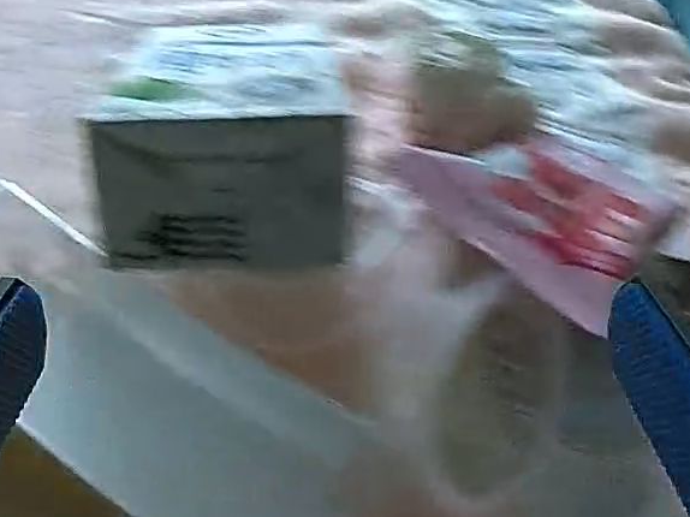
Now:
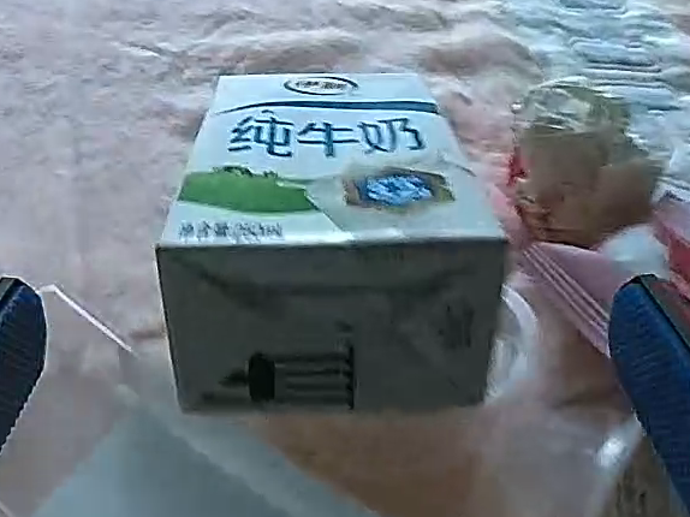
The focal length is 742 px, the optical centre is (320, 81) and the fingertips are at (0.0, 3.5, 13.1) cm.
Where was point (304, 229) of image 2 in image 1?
[198, 110]
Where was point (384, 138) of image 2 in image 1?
[272, 59]
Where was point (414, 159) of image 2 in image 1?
[295, 72]
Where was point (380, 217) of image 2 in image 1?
[258, 103]
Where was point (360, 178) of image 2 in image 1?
[248, 83]
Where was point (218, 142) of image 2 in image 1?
[142, 65]
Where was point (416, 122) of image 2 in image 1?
[307, 52]
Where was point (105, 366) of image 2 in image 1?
[53, 267]
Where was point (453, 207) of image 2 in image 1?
[317, 96]
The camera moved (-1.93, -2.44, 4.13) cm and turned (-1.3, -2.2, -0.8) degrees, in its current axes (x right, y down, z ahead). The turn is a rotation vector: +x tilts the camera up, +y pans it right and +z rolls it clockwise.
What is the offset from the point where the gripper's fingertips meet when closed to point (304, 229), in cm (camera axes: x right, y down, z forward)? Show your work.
In image 1: (198, 110)
Lens distortion: small
Corrected for the turn = (198, 110) rotated by (1.3, 2.2, 0.8) degrees = (227, 92)
Shift in y = 92 - 229 = -137 px
Pixels from centre = 92 - 81 = 11 px
Depth = (focal length · move down - pixels from centre · move ahead) / shift = (742 · (-2.44) - 11 · 4.13) / (-137) = (-1810.48 - 45.43) / (-137) = -1855.91 / (-137) = 13.5 cm
Right of the camera = (x - centre x) · depth / focal length = (304 - 320) · 13.5 / 742 = -0.3 cm
Down from the camera = (y - centre y) · depth / focal length = (229 - 81) · 13.5 / 742 = 2.7 cm
From the fingertips = (right, down, depth) - fingertips = (-0.3, 2.7, 13.5) - (0.0, 3.5, 13.1) = (-0.3, -0.8, 0.4) cm
If I closed now, would that point be between the fingertips? maybe
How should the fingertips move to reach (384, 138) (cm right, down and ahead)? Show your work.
In image 1: (272, 59)
Lens distortion: small
Corrected for the turn = (272, 59) rotated by (1.3, 2.2, 0.8) degrees = (301, 42)
Shift in y = 42 - 138 = -96 px
Pixels from centre = 42 - 81 = -39 px
Depth = (focal length · move down - pixels from centre · move ahead) / shift = (742 · (-2.44) - (-39) · 4.13) / (-96) = (-1810.48 - (-161.07)) / (-96) = -1649.41 / (-96) = 17.2 cm
Right of the camera = (x - centre x) · depth / focal length = (384 - 320) · 17.2 / 742 = 1.5 cm
Down from the camera = (y - centre y) · depth / focal length = (138 - 81) · 17.2 / 742 = 1.3 cm
From the fingertips = (right, down, depth) - fingertips = (1.5, 1.3, 17.2) - (0.0, 3.5, 13.1) = (1.5, -2.2, 4.1) cm
If I closed now, would that point be between the fingertips? no
